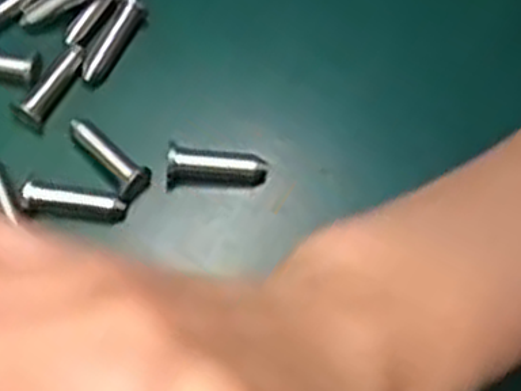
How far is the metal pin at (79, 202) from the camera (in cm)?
31.1
